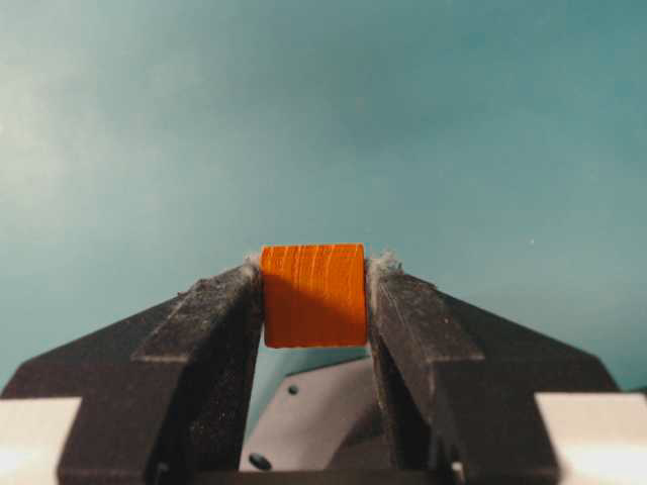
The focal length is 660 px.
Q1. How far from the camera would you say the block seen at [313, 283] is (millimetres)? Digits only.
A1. 154

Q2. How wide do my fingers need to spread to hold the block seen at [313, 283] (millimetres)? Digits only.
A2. 23

